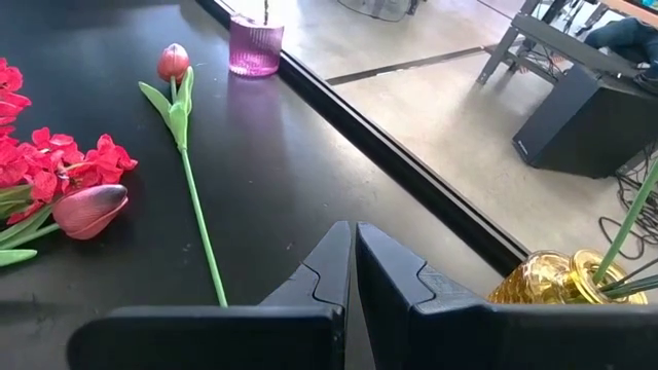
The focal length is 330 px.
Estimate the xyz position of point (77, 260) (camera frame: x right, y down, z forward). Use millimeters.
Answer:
(-171, 54, 226)

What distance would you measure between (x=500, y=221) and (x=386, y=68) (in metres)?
1.34

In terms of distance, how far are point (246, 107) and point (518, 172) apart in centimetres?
197.1

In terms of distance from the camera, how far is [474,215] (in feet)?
1.11

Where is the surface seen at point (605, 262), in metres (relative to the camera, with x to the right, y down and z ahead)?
(0.169, 0.049, 0.201)

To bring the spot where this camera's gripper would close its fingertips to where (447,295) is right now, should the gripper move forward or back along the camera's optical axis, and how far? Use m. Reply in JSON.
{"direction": "back", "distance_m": 0.048}

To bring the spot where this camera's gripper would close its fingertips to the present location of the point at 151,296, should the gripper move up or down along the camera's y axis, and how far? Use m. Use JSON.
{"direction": "down", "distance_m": 0.059}

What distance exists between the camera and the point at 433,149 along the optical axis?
1880mm

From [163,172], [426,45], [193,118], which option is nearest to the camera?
[163,172]

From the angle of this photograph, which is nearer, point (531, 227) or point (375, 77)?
point (531, 227)

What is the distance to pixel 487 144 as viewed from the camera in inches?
80.72

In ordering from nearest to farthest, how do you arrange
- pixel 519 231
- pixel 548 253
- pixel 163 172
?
pixel 548 253 < pixel 163 172 < pixel 519 231

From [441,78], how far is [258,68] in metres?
2.38

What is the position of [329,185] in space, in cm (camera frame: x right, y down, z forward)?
(0.2, 0.4, 33.7)

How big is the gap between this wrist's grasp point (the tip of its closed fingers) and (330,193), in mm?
220

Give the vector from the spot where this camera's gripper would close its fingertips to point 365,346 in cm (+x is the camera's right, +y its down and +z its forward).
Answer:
(1.7, 10.0, 12.9)

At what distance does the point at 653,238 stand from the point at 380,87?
5.827 ft

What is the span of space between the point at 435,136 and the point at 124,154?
6.228 feet

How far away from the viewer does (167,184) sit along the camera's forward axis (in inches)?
11.29

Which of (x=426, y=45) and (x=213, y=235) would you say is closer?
(x=213, y=235)

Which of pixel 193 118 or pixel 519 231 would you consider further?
pixel 519 231

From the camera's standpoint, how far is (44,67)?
1.140 ft

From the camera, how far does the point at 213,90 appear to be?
15.42 inches

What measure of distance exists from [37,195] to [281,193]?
17.7 cm

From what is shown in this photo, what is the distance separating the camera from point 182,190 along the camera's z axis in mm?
287

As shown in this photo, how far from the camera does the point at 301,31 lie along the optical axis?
97.39 inches

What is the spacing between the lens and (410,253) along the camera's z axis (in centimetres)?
8.0
